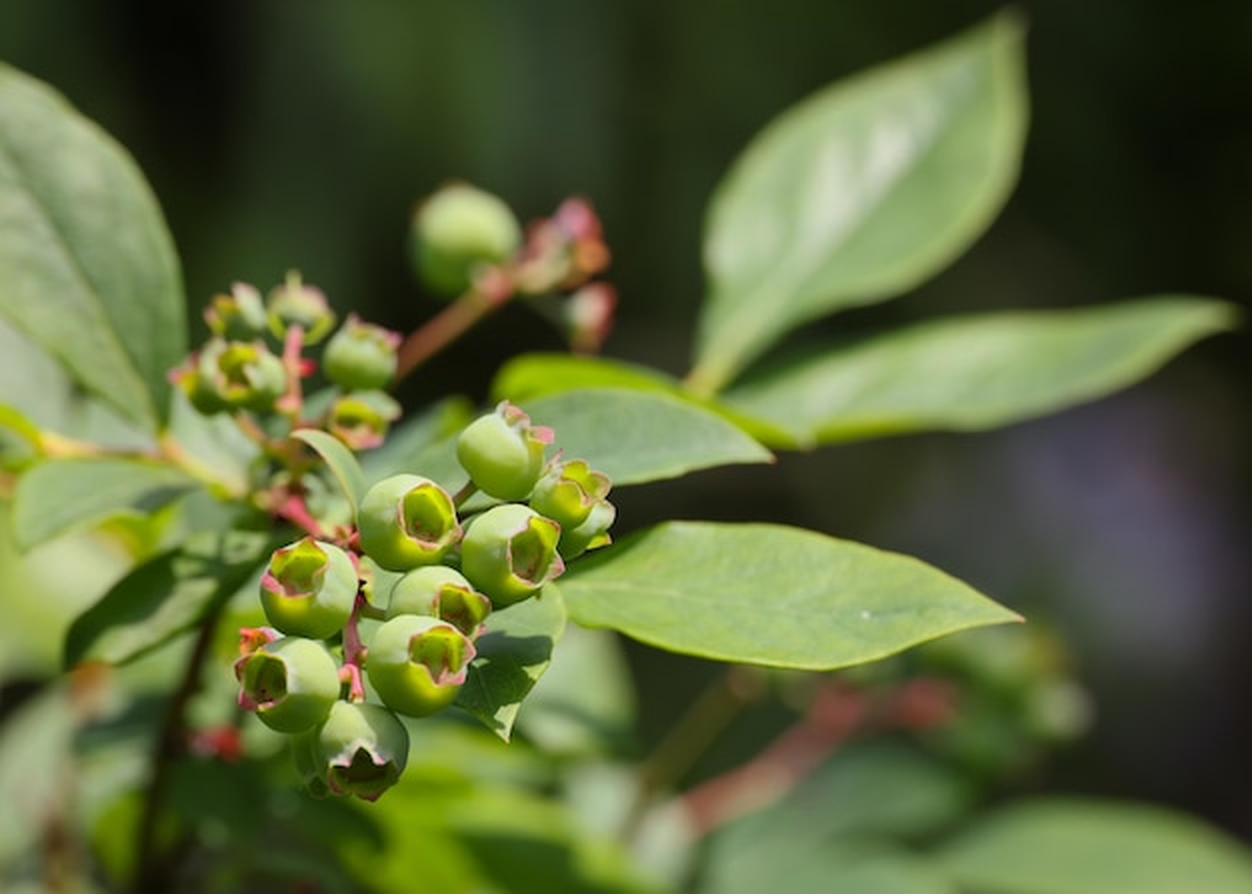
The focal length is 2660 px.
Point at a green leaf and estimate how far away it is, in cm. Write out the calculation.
Pixel: (977, 369)
Edge pixels: (737, 409), (1233, 321)
Size in the image = √((1233 - 737)² + (409 - 321)²) = 504 px
Actual size ≈ 4.3 cm
Distance = focal length × actual size / size in the image = 2660 × 4.3 / 504 = 22.7 cm
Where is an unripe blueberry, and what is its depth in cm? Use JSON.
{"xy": [461, 237], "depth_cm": 22.2}
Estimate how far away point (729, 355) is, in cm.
23.7
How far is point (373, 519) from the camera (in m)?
0.162
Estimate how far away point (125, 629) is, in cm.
17.9
